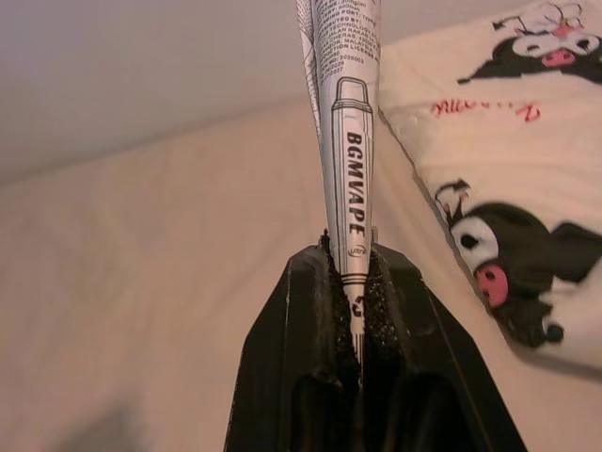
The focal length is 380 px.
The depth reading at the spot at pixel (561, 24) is 64.1 centimeters.
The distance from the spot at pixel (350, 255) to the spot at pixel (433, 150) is 48.9 centimeters.
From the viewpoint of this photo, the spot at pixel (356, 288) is 7.6 centimeters away.
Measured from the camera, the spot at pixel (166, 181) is 76.8 centimeters away.
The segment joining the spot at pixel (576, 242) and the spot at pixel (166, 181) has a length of 67.9 centimeters.
